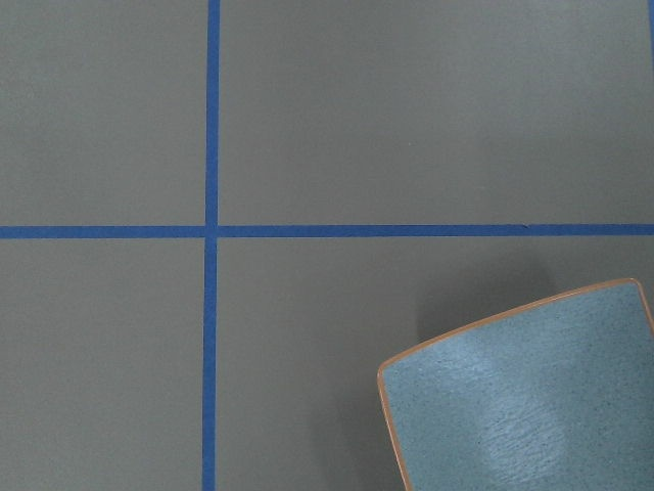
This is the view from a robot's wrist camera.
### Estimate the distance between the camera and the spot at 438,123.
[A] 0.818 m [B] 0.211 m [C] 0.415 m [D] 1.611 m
[C] 0.415 m

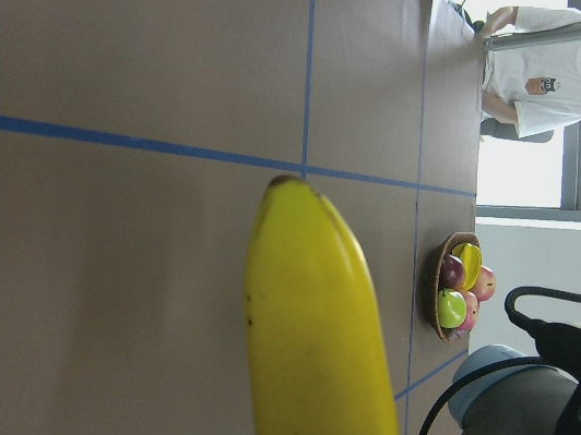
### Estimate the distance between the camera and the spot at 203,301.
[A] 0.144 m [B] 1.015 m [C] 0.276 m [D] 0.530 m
[D] 0.530 m

